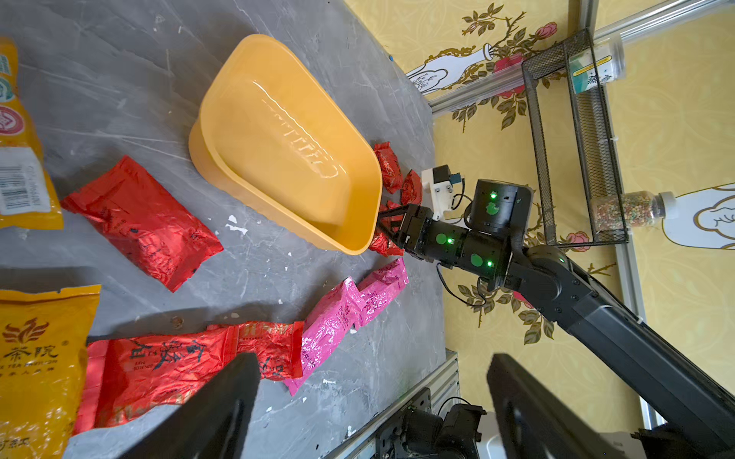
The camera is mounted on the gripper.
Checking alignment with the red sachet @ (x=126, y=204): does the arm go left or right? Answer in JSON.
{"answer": "left"}
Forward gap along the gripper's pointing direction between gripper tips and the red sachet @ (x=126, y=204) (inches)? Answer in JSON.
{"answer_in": 4.5}
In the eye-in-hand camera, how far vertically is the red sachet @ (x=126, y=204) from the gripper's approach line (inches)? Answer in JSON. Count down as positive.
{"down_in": -0.5}
